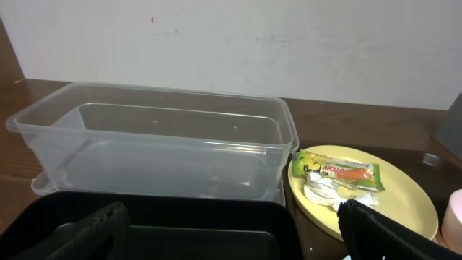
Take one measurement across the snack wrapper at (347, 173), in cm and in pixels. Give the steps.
Real size ≈ 13.2 cm
Endpoints: (292, 163), (379, 179)
Apparent size = √((379 - 292)² + (179 - 163)²) = 88 px
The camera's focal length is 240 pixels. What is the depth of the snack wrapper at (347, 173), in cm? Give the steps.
Distance = focal length × real size / apparent size = 240 × 13.2 / 88 = 36.0 cm
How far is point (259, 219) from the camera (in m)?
0.266
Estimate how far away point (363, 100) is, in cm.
60.5
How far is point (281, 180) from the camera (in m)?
0.335
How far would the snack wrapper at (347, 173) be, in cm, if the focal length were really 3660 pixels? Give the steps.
Distance = focal length × real size / apparent size = 3660 × 13.2 / 88 = 549.0 cm
